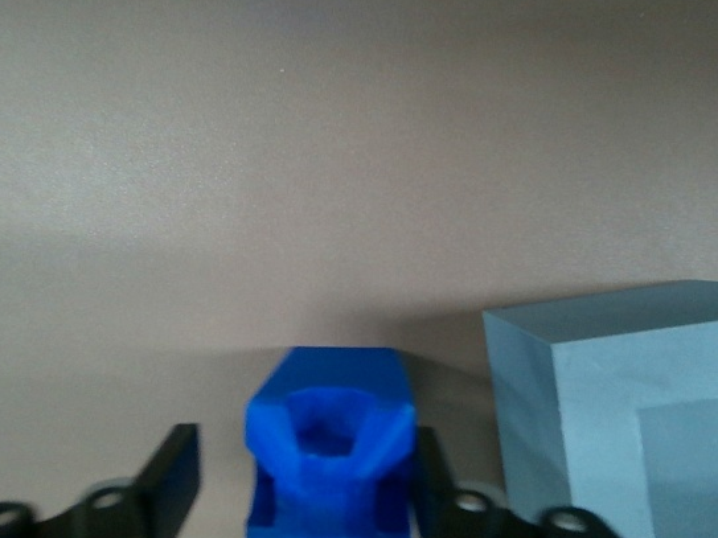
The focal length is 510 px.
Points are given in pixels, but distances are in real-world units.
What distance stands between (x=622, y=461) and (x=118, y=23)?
0.797ft

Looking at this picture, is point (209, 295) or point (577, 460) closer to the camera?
point (577, 460)

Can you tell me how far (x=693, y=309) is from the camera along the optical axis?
156 millimetres

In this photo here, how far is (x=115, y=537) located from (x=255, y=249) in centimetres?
13.5

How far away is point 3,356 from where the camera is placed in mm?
212

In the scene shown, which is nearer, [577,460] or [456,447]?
[577,460]

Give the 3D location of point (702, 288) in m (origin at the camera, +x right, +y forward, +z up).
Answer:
(0.127, 0.191, -0.007)

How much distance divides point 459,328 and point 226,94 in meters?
0.14

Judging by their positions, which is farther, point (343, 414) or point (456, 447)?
point (456, 447)

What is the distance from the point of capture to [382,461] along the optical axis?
0.14 m

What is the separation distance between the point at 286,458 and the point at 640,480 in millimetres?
95

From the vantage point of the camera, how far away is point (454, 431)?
0.21 meters

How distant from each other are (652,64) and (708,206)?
0.209 ft

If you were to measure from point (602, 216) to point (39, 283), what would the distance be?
0.783ft

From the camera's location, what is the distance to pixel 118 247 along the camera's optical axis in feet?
0.69

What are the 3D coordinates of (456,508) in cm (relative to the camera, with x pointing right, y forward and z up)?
(2.0, 10.5, -4.9)

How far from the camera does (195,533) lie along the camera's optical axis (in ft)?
0.70

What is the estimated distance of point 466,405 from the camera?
0.21m

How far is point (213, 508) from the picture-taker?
215mm

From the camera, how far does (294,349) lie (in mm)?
207

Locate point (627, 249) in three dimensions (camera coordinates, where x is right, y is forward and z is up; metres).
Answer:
(0.111, 0.214, 0.008)
